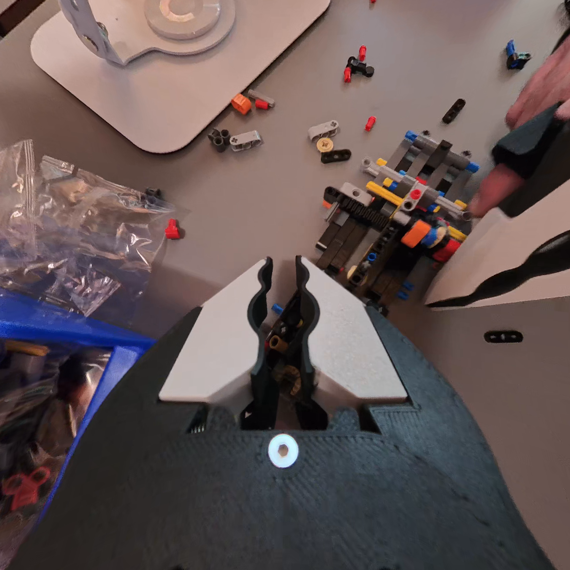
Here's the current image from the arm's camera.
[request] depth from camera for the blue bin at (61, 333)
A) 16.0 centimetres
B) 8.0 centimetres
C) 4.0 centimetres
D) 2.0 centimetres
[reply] B
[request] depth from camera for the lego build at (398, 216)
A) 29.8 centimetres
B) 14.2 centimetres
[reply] B
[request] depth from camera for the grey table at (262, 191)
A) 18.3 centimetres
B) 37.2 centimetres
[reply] A
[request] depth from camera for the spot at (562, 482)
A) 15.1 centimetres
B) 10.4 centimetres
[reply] A
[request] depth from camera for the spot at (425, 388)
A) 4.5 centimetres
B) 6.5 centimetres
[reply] B
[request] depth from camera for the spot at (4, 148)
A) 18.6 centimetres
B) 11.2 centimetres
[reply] A
